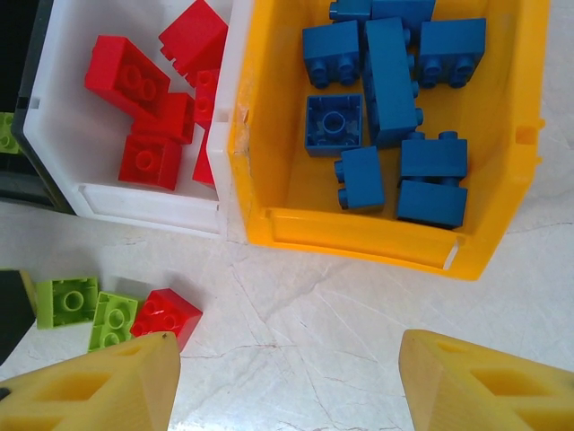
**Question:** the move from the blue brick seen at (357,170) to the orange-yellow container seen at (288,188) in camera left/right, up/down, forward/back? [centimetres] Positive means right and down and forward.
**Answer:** [-3.6, 0.6, 3.9]

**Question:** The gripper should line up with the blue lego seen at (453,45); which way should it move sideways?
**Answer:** right

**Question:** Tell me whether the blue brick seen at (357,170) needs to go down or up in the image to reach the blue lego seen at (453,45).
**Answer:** up

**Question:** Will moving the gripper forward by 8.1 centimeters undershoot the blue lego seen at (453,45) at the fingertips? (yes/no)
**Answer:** Yes

